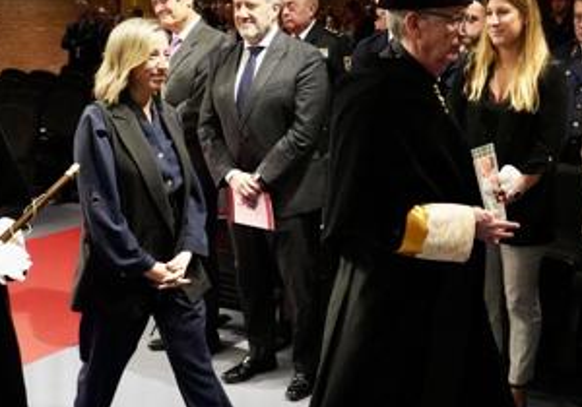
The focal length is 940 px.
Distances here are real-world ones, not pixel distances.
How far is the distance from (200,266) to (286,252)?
2.91ft

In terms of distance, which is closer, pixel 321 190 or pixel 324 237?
pixel 324 237

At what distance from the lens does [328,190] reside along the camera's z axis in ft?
8.44

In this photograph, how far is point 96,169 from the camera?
3.16 metres

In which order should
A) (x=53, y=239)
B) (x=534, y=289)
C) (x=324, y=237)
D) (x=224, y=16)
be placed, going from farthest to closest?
1. (x=224, y=16)
2. (x=53, y=239)
3. (x=534, y=289)
4. (x=324, y=237)

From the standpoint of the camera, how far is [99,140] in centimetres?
315

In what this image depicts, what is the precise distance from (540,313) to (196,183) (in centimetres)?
156

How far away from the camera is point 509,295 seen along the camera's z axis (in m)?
3.80

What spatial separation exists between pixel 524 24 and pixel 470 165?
1228 millimetres

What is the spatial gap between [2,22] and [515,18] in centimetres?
1121

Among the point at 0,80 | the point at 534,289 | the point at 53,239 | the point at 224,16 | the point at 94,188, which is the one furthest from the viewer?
the point at 224,16

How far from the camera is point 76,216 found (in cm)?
796

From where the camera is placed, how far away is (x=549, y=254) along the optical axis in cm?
404

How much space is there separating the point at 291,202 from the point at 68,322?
183 cm

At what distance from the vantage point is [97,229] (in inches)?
124

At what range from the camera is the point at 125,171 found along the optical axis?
322 cm

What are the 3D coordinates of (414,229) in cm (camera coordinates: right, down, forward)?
(32, 7, 245)

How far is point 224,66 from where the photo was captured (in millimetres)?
4325

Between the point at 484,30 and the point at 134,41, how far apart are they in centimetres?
141

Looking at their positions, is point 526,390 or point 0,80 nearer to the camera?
point 526,390

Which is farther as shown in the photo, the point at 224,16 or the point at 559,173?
the point at 224,16

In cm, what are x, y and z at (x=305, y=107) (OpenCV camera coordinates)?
(7, -42, 413)

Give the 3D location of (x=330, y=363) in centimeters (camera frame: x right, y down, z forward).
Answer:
(11, 45, 266)
